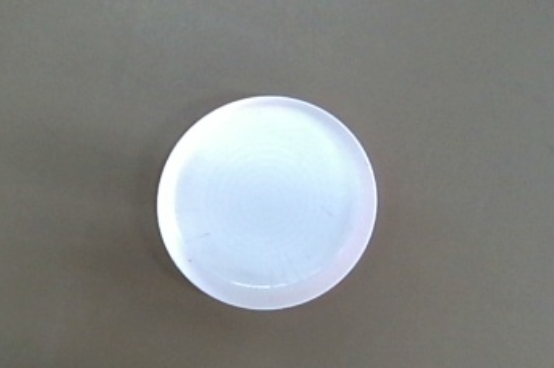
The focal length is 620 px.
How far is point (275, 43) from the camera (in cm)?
50.7
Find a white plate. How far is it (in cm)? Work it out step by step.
Position in the image: (267, 199)
Edge pixels: (157, 203), (377, 203)
Apparent size = 377 - 157 = 220 px
Real size ≈ 18.5 cm
Distance = focal length * real size / apparent size = 620 * 18.5 / 220 = 52.1 cm
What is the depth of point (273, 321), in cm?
55.0
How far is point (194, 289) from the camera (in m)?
0.543
